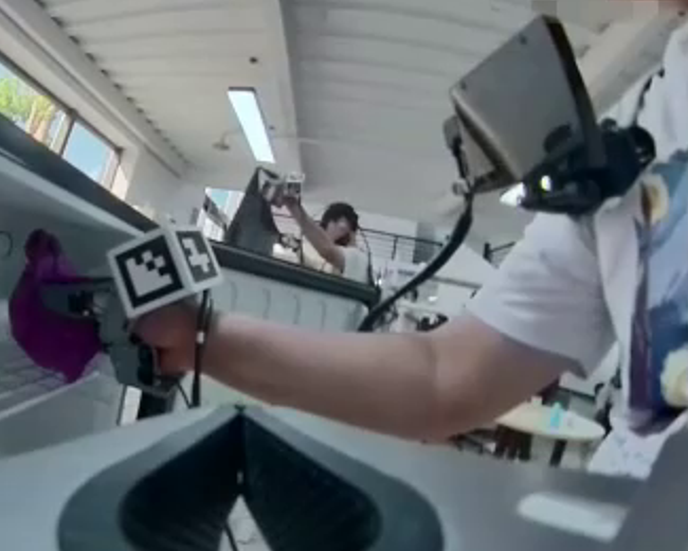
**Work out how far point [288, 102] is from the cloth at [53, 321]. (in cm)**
239.0 cm.

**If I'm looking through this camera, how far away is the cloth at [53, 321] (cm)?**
22.8 cm.

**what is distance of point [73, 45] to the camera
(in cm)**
153.3 cm.

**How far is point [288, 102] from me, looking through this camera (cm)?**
219.9 cm.

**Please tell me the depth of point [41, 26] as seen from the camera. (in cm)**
117.9 cm.

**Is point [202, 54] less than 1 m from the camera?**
No.

